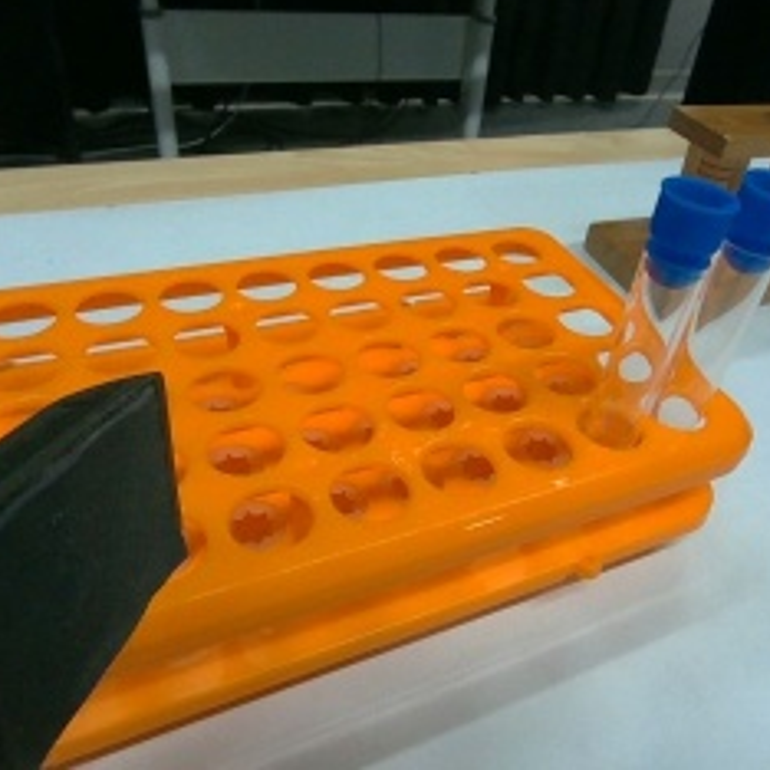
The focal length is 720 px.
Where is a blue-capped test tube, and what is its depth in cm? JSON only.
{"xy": [695, 205], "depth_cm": 14.3}
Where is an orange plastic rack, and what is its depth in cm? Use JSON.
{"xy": [403, 491], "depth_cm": 16.6}
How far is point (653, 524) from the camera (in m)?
0.200
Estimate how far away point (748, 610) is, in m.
0.209
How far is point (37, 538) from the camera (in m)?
0.063
